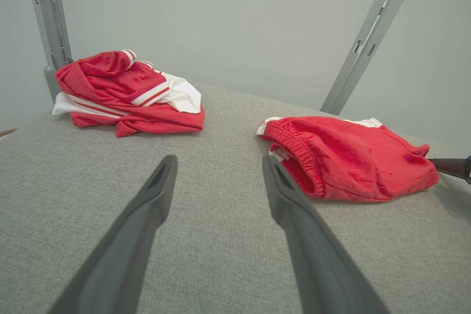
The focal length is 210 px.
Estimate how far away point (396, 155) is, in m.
0.29
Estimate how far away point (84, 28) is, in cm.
74.2
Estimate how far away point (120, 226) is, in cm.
6.7
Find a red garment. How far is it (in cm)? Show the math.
Pixel: (115, 82)
Endpoints: (126, 50), (132, 133)
Span in the image = √((132 − 126)² + (133 − 50)²) = 83 px
True span ≈ 11.6 cm
Depth = focal length × true span / span in the image = 210 × 11.6 / 83 = 29.3 cm
